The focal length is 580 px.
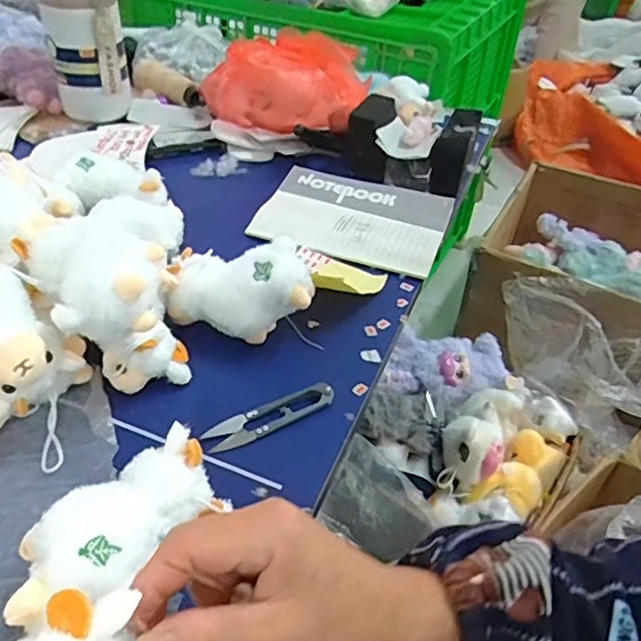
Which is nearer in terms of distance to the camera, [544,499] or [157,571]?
[157,571]

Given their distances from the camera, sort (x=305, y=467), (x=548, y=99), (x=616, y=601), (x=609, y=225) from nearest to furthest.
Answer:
(x=616, y=601)
(x=305, y=467)
(x=609, y=225)
(x=548, y=99)

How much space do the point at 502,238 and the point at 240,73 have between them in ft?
2.831

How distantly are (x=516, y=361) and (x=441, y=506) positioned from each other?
0.400 m

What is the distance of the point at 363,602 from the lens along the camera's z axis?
245mm

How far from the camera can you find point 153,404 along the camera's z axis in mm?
440

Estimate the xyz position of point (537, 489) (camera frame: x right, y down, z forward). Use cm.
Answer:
(28.0, 21.7, 74.8)

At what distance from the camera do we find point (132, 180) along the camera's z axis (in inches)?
24.16

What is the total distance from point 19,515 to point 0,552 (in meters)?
0.025

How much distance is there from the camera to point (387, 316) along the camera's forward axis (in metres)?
0.538

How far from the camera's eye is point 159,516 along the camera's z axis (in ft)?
1.070

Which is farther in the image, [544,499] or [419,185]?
[544,499]

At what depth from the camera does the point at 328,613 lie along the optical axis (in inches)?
9.36

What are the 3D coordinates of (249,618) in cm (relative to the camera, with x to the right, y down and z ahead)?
(-2.8, 11.8, 23.0)

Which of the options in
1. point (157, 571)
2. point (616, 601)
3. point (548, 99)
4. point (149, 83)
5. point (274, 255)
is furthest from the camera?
point (548, 99)

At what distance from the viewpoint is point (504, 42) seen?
1.178m

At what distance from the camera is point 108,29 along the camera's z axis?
721mm

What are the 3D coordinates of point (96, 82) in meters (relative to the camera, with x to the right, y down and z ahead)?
(-0.290, -0.308, 0.752)

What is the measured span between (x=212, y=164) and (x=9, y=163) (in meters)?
0.224

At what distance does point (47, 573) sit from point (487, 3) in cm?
112.6

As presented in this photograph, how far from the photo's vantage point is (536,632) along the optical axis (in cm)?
25.6

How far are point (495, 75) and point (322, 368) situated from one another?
1.002 metres

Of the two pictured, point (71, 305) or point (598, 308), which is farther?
point (598, 308)
